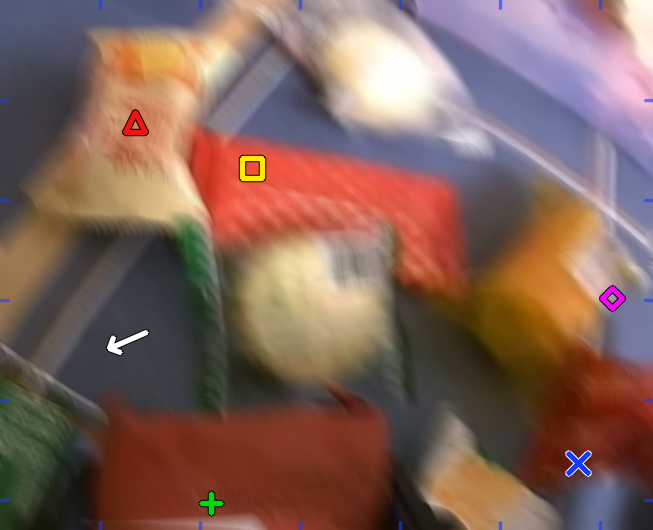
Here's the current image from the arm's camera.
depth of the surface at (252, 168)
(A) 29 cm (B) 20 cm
(B) 20 cm
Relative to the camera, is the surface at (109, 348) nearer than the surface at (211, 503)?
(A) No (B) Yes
(A) No
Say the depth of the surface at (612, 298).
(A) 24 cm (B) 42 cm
(A) 24 cm
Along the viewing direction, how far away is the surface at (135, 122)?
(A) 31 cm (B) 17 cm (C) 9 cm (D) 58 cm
(B) 17 cm
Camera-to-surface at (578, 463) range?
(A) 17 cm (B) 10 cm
(A) 17 cm
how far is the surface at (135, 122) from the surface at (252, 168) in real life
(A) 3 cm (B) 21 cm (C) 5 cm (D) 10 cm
(C) 5 cm
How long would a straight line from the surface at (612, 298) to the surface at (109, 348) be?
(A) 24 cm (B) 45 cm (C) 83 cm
(A) 24 cm
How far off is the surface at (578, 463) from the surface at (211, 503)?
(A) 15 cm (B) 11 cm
(A) 15 cm
